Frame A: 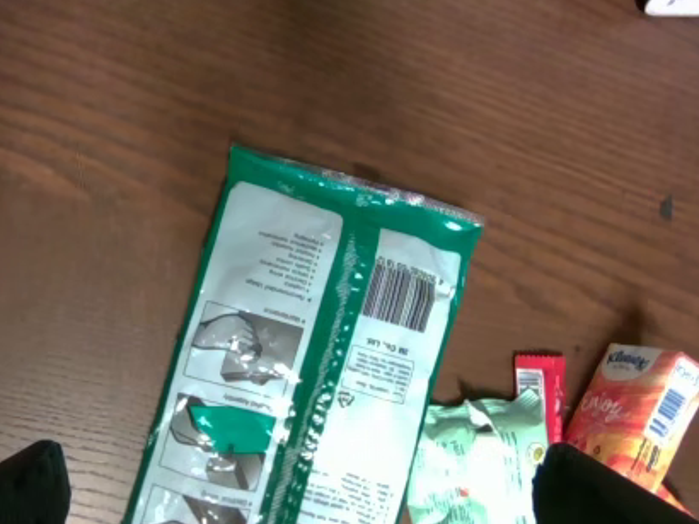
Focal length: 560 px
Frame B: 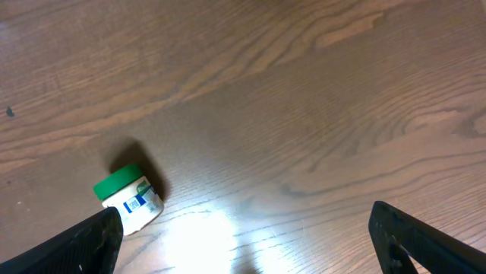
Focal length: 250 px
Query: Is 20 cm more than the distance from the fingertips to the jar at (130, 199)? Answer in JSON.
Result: {"answer": false}
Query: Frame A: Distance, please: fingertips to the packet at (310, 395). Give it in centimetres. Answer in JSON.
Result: {"answer_cm": 19}
